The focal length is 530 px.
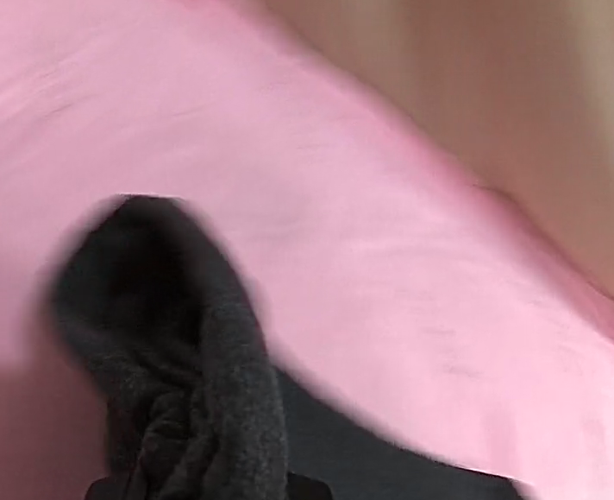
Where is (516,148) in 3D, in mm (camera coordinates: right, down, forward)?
(214, -103, 502)

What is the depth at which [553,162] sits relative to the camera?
0.484 metres

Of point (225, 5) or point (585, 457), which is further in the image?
point (225, 5)

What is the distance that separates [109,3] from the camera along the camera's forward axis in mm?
439

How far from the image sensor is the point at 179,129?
0.376 m

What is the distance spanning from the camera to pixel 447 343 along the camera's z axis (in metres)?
0.409

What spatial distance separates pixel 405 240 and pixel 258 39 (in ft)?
0.829

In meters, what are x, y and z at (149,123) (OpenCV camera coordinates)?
(-0.110, -0.093, 0.361)

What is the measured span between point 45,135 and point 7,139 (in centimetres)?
2.6

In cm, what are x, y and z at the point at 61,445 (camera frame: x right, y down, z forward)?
(-10.0, 8.1, 19.2)

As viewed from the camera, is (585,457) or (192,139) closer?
(192,139)

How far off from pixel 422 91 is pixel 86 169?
34.5 cm

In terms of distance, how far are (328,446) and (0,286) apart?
176mm

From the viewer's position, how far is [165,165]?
0.343 meters

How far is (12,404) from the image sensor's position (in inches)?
7.47

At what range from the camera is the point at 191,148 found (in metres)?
0.370

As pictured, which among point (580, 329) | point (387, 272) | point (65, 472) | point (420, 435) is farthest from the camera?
point (580, 329)

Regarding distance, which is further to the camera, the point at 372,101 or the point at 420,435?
the point at 372,101

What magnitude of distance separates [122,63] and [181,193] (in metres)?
0.142

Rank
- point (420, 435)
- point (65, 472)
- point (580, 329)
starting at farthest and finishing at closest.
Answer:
point (580, 329) > point (420, 435) > point (65, 472)

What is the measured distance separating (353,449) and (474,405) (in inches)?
6.68

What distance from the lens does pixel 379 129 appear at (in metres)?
0.537

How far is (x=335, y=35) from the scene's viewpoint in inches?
19.91
